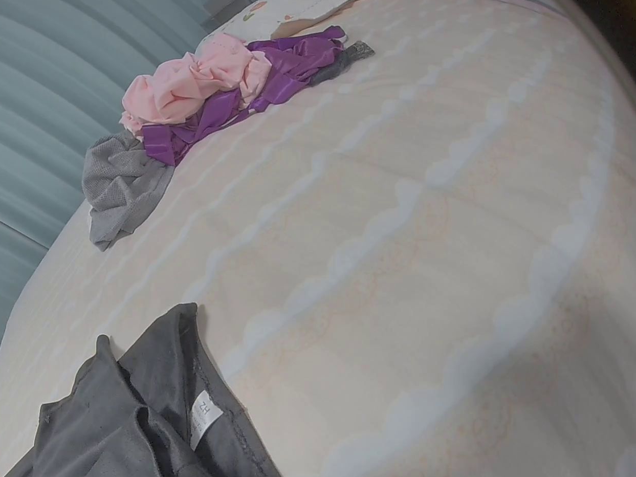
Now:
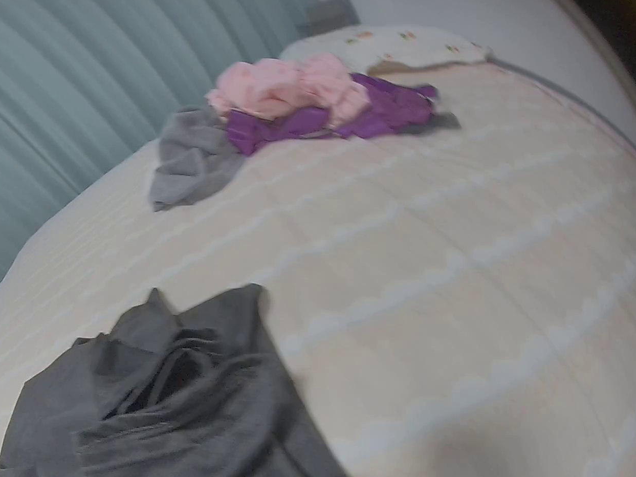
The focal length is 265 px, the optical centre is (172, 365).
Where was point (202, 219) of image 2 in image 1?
[139, 246]
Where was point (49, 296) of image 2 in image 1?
[31, 360]
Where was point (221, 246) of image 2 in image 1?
[156, 269]
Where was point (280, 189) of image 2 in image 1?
[204, 188]
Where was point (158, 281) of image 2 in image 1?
[108, 323]
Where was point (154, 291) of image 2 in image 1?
[100, 339]
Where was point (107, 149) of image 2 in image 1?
[66, 202]
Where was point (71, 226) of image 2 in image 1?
[44, 284]
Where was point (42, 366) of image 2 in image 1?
[30, 434]
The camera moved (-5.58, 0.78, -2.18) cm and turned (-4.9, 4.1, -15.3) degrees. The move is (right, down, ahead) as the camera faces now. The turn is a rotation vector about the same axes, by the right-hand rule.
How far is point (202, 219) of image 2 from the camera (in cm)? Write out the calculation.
In image 1: (139, 246)
Lens distortion: too large to triangulate
Estimated depth ≈ 30.9 cm
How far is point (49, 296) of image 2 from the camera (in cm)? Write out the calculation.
In image 1: (31, 360)
Lens distortion: too large to triangulate
Estimated depth ≈ 49.8 cm
